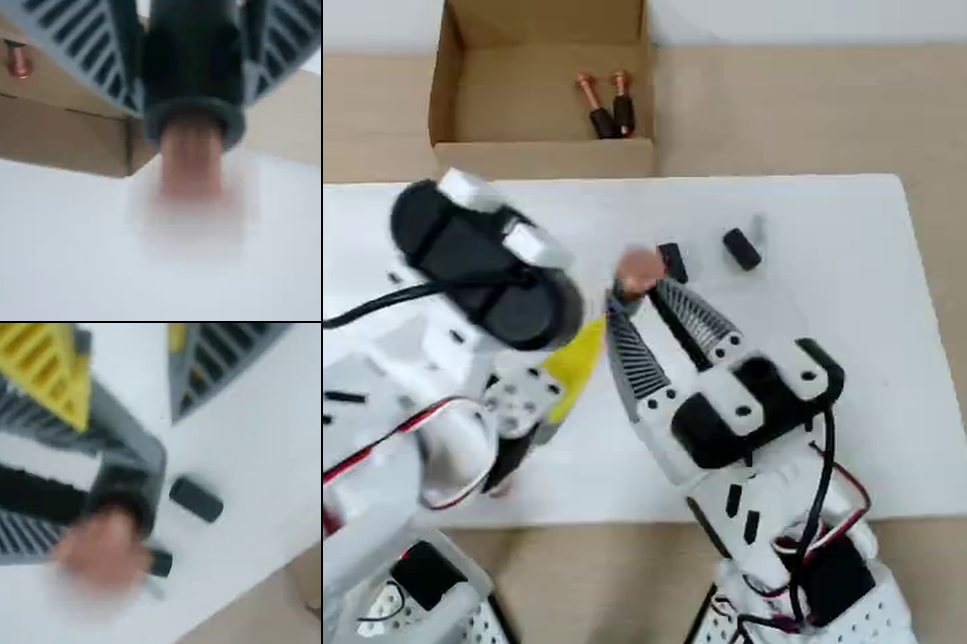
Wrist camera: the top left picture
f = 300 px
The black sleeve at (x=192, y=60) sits 0.11 meters from the camera.
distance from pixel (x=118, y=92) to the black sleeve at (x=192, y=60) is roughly 0.03 meters
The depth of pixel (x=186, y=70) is 0.11 meters.
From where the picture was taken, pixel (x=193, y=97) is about 0.11 meters away.
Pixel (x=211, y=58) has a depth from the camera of 0.11 meters.
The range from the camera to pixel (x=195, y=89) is 0.11 meters.
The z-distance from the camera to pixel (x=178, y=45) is 0.12 meters.
